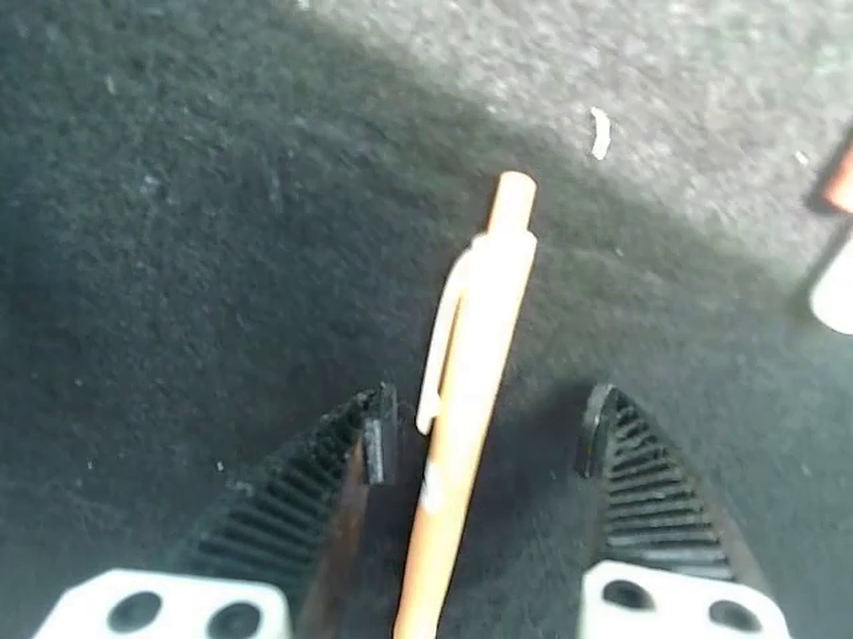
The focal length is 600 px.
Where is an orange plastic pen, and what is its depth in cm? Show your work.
Location: (467, 386)
Edges: (420, 396), (491, 414)
Size in the image = √((491 − 420)² + (414 − 396)²) = 73 px
Real size ≈ 1.6 cm
Depth = focal length × real size / size in the image = 600 × 1.6 / 73 = 13.2 cm
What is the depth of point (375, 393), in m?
0.13
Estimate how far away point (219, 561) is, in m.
0.08
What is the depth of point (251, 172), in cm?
11.2
